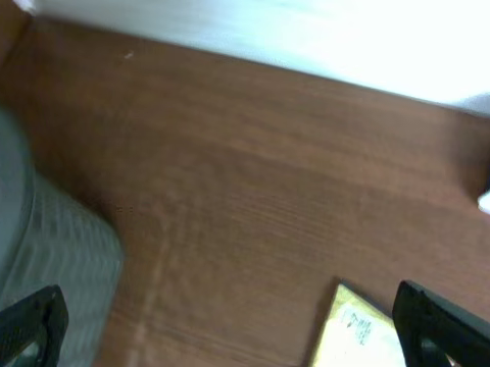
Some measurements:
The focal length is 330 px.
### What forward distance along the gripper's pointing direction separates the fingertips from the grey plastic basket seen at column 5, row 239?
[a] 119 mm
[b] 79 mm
b

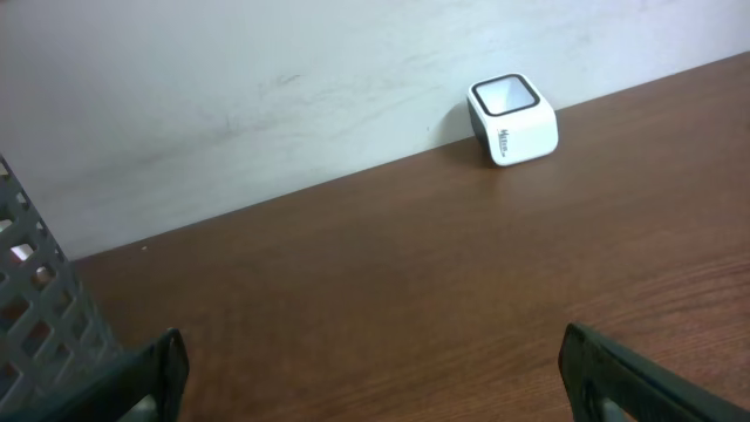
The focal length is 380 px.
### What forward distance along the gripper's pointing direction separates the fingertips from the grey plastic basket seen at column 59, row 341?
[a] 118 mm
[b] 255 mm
a

